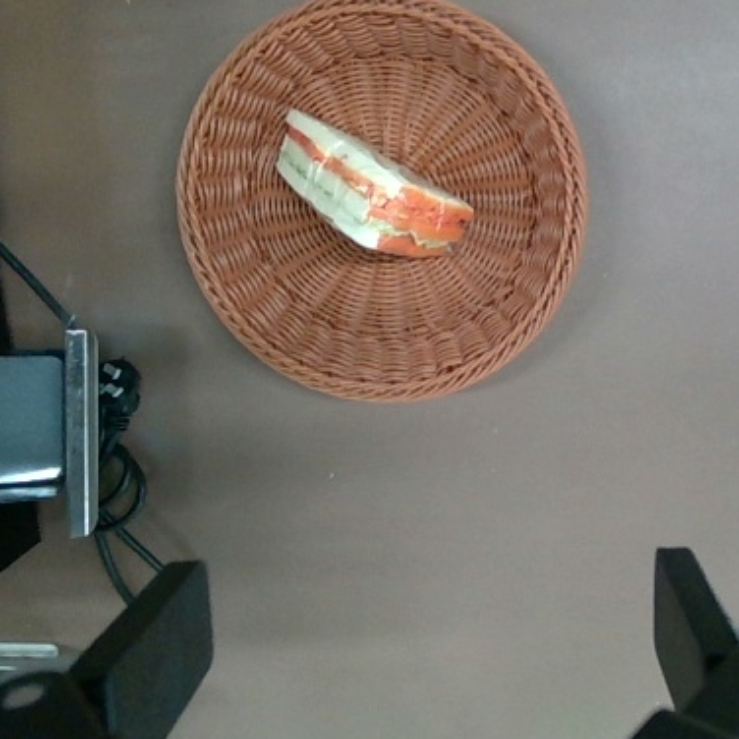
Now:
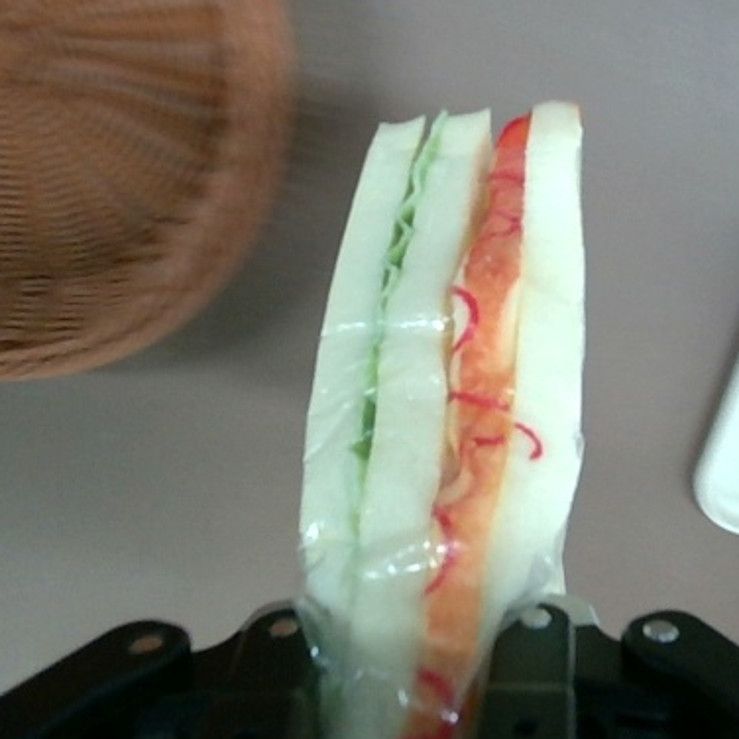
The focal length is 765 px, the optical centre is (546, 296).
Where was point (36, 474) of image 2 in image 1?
[458, 470]
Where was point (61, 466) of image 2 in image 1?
[473, 460]
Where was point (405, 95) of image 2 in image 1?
[628, 147]
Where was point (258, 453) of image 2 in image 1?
[595, 408]
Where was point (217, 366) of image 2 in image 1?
[556, 356]
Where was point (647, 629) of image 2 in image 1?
on the gripper
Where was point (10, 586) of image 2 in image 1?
[456, 559]
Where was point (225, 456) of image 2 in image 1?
[575, 418]
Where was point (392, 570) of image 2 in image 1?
moved
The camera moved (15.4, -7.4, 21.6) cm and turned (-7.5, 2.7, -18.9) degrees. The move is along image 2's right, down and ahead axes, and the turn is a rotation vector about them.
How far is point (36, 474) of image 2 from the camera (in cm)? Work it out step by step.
In image 1: (458, 470)
Lens distortion: small
Corrected for the turn = (458, 470) rotated by (7.5, -2.7, 18.9) degrees = (389, 327)
Parallax in x = 389 − 36 = 353 px
Pixels from centre = 389 − 546 = -157 px
Depth = (focal length × move right − pixels from centre × move ahead) / parallax = (765 × 15.4 − (-157) × 21.6) / 353 = (11781 − (-3391.2)) / 353 = 15172.2 / 353 = 43.0 cm
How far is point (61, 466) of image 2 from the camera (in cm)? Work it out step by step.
In image 1: (473, 460)
Lens distortion: small
Corrected for the turn = (473, 460) rotated by (7.5, -2.7, 18.9) degrees = (406, 322)
Parallax in x = 406 − 61 = 345 px
Pixels from centre = 406 − 546 = -140 px
Depth = (focal length × move right − pixels from centre × move ahead) / parallax = (765 × 15.4 − (-140) × 21.6) / 345 = (11781 − (-3024)) / 345 = 14805 / 345 = 42.9 cm
